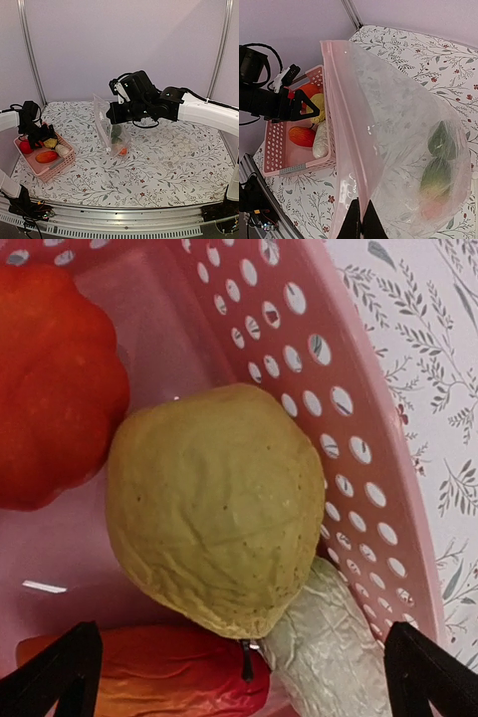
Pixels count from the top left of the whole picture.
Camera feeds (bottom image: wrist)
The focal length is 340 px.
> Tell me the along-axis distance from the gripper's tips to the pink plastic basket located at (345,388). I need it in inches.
0.8 in
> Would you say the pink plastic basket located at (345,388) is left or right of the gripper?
Right
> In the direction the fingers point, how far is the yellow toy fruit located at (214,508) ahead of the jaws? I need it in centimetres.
0.5 cm
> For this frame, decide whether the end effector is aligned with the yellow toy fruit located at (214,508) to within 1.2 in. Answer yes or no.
No
